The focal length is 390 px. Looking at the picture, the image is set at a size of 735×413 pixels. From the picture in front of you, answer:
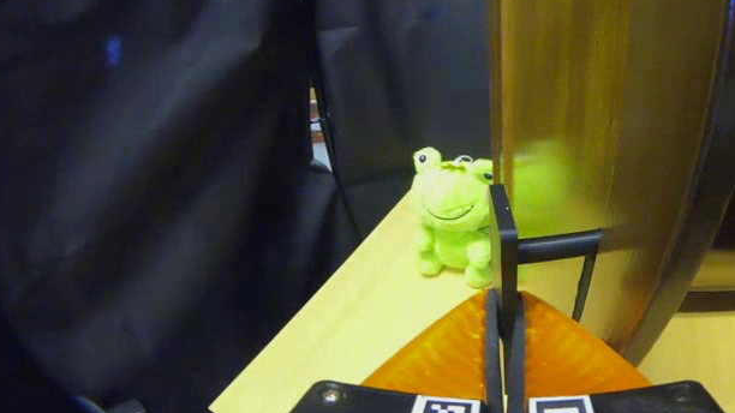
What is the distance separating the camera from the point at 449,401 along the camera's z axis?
0.241ft

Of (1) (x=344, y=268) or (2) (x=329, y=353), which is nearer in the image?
(2) (x=329, y=353)

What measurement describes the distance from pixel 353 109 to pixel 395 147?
0.133 m

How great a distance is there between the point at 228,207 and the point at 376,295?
0.950ft

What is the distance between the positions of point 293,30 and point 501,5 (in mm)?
456

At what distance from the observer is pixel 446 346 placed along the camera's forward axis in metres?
0.104

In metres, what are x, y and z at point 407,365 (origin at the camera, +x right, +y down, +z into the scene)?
(0.007, 0.049, 0.097)

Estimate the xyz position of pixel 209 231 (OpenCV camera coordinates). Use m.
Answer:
(-0.271, 0.059, 0.617)

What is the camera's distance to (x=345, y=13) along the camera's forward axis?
2.077 ft

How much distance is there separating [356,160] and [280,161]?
0.167 m

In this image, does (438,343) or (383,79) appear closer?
(438,343)

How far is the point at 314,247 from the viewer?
0.847m

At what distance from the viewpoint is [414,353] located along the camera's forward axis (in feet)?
0.336

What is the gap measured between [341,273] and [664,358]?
0.494 m

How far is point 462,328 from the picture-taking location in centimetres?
11.3

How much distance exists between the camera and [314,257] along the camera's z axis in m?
0.854

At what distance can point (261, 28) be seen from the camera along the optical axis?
0.537 meters

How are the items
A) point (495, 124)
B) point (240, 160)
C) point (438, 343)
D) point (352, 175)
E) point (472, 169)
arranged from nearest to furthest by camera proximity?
point (438, 343)
point (495, 124)
point (472, 169)
point (240, 160)
point (352, 175)

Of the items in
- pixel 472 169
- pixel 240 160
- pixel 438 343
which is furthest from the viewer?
pixel 240 160

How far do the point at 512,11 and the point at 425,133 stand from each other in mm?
562

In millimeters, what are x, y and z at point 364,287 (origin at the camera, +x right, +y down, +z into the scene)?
(-12, 147, 610)

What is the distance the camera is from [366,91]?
72.3 cm
